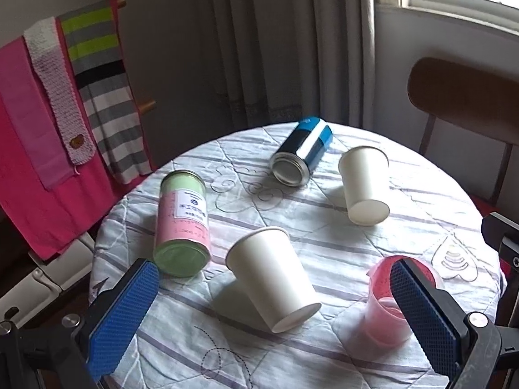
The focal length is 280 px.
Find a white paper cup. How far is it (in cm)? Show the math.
Position in the image: (264, 262)
Opposite edges: (248, 296), (300, 261)
Span in pixels = √((300 − 248)² + (296 − 261)²) = 63 px
Real span ≈ 5.8 cm
Depth = focal length × real span ÷ span in pixels = 280 × 5.8 ÷ 63 = 25.8 cm
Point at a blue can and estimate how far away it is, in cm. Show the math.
Position in the image: (295, 162)
Opposite edges: (284, 140), (318, 161)
Span in pixels = √((318 − 284)² + (161 − 140)²) = 40 px
Real span ≈ 5.7 cm
Depth = focal length × real span ÷ span in pixels = 280 × 5.7 ÷ 40 = 39.9 cm
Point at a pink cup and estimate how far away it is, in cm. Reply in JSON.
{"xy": [386, 324], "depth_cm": 19.1}
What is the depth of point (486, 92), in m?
0.58
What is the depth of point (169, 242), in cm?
27.3
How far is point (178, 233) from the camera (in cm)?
27.9
